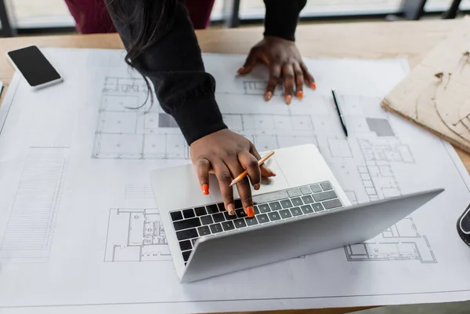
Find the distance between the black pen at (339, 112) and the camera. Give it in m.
Maybe 1.334 m.
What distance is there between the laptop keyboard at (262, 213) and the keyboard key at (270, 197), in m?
roughly 0.040 m
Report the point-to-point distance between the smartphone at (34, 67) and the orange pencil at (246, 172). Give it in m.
About 0.473 m apart.
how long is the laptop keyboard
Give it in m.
That's around 0.270 m.
